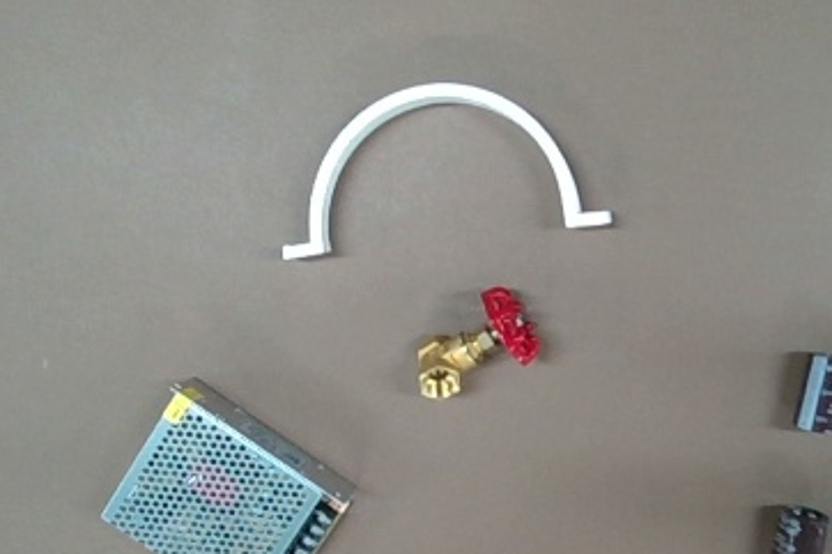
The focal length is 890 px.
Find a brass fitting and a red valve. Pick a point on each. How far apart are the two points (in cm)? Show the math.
Brass fitting: at (444, 357), depth ≈ 54.4 cm
Red valve: at (515, 334), depth ≈ 52.8 cm
Difference across the image ≈ 4.5 cm
Depth difference = 54.4 − 52.8 = 1.6 cm
Distance = √(difference across the image² + depth difference²) = √(4.5² + 1.6²) = 4.8 cm
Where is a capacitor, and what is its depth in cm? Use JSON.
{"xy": [796, 548], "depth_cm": 55.9}
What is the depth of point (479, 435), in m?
0.58
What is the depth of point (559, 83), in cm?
54.1
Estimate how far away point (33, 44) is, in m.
0.55
